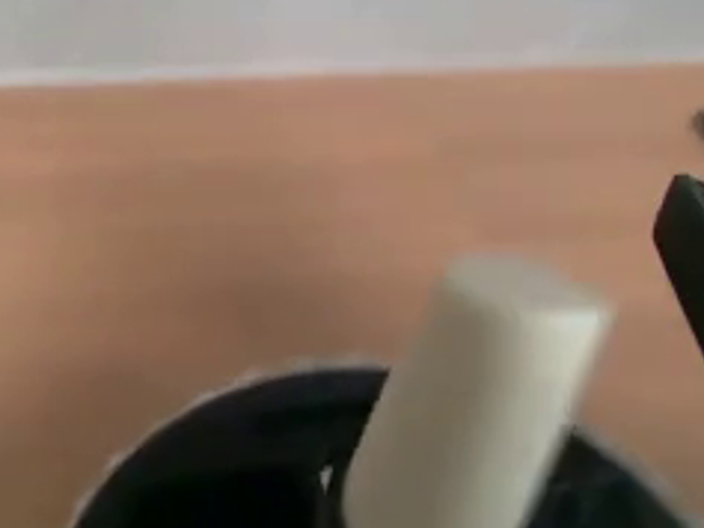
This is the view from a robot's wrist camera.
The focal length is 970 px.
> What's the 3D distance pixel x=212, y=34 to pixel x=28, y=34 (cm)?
13.1
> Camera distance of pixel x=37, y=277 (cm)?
51.4
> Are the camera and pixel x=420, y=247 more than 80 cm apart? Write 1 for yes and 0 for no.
0
